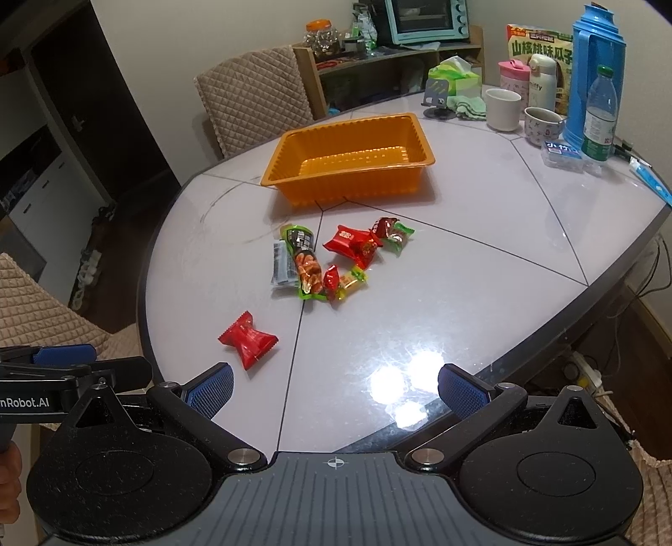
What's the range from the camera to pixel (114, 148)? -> 2.226 metres
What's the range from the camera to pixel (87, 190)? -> 2.276 metres
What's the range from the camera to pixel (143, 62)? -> 0.943 metres
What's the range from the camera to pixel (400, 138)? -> 0.578 metres
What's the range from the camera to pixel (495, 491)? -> 0.043 metres
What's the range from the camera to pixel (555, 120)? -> 0.485 metres
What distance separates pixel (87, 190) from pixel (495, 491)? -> 3.514 metres
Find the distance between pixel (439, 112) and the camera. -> 0.675 metres
